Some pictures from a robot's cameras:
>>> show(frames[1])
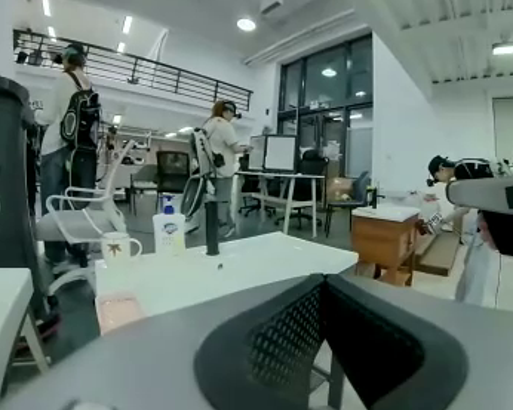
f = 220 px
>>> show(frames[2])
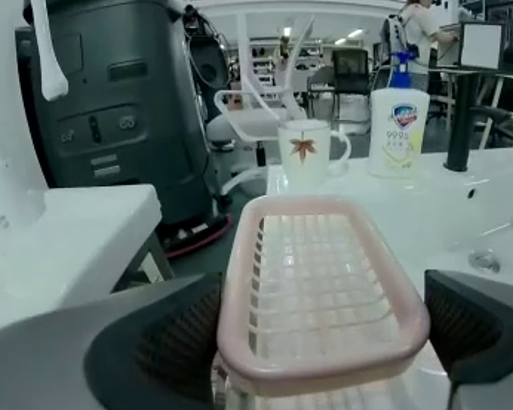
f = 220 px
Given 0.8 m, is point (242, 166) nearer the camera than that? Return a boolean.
false
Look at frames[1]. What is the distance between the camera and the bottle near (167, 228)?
about 0.66 m
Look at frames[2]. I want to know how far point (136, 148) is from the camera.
about 0.73 m
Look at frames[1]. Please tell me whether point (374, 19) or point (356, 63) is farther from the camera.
point (356, 63)
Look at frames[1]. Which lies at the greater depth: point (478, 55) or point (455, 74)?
point (455, 74)
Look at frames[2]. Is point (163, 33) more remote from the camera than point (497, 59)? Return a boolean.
false
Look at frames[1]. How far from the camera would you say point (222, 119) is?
about 2.26 m
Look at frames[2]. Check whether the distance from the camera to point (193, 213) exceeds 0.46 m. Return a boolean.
true
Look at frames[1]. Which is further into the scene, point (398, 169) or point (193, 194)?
point (398, 169)
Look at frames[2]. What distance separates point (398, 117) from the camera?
about 0.26 m
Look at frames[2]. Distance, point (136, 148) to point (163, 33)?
about 0.39 m
